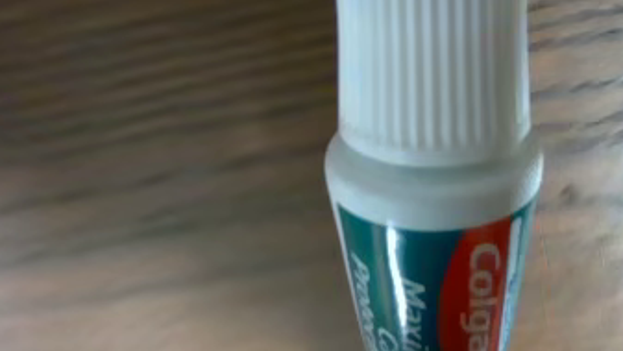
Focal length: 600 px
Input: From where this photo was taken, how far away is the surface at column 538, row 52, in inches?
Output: about 2.8 in
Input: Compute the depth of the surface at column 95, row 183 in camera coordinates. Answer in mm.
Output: about 96 mm
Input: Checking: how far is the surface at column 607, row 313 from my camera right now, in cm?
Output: about 9.1 cm
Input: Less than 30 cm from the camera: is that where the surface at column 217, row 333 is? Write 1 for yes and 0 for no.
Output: 1
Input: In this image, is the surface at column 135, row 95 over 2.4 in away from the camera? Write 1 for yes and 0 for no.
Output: 1
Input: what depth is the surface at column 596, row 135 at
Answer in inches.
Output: about 3.0 in
